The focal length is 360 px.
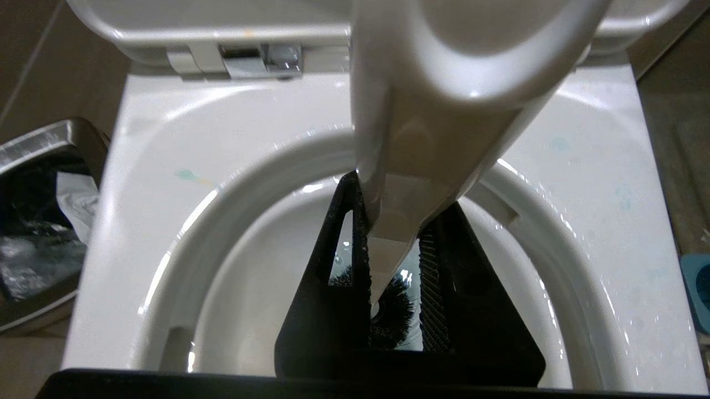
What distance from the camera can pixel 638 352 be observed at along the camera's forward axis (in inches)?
8.21

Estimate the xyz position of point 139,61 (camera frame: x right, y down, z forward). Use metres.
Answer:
(-0.171, -0.110, 0.276)

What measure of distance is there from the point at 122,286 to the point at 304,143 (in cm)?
15.0

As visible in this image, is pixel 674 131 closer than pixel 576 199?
No

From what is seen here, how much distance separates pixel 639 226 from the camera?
9.18 inches

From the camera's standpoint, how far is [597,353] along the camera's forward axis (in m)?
0.227

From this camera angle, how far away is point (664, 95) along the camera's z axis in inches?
27.91

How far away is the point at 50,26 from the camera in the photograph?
523 mm

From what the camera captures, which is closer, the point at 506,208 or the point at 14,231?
the point at 506,208

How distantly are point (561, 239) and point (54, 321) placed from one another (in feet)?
1.487

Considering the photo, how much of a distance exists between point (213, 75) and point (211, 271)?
0.154 meters

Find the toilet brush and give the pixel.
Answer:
(421,139)

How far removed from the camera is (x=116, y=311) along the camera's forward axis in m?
0.213

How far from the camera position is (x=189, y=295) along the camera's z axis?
0.828 ft

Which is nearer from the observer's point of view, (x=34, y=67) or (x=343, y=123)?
(x=343, y=123)

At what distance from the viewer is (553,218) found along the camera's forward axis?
0.774 ft

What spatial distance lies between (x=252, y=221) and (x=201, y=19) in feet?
0.492

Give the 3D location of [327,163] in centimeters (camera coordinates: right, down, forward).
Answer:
(-2.4, -3.0, 28.6)
